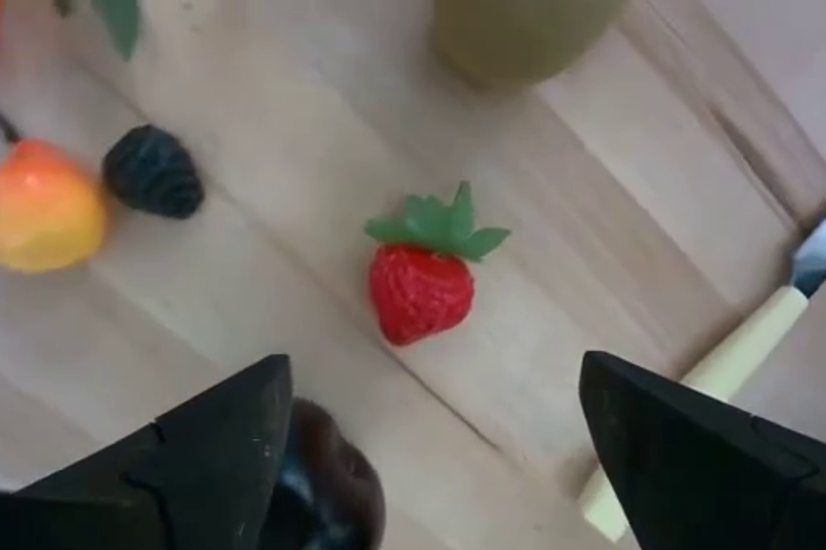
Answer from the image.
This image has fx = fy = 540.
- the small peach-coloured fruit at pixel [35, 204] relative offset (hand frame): 10.2 cm left / 2.9 cm up / 3.6 cm forward
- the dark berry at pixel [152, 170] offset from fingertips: 7.6 cm left / 3.6 cm up / 4.8 cm forward
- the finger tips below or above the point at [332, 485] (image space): above
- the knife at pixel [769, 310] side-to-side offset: 12.0 cm right
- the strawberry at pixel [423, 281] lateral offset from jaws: 0.4 cm left
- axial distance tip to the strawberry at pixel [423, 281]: 4.4 cm
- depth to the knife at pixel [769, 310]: 18.6 cm
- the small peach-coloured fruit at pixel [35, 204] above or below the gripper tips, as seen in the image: above
